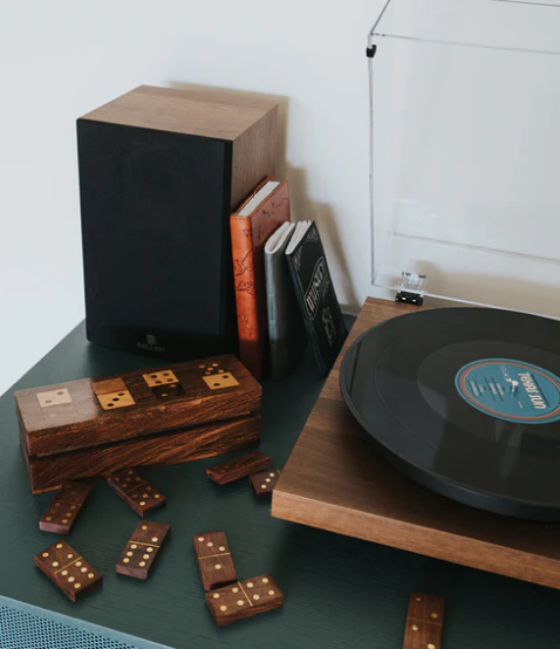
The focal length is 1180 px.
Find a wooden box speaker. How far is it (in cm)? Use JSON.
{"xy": [166, 214], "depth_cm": 108.1}
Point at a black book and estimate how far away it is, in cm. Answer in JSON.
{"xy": [315, 294], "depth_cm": 112.9}
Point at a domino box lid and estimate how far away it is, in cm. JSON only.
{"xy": [134, 404], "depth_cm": 99.7}
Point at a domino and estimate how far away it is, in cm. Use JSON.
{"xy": [244, 599], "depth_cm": 89.2}
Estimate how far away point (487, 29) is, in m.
1.077
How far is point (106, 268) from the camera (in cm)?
112.7
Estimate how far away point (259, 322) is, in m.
1.117
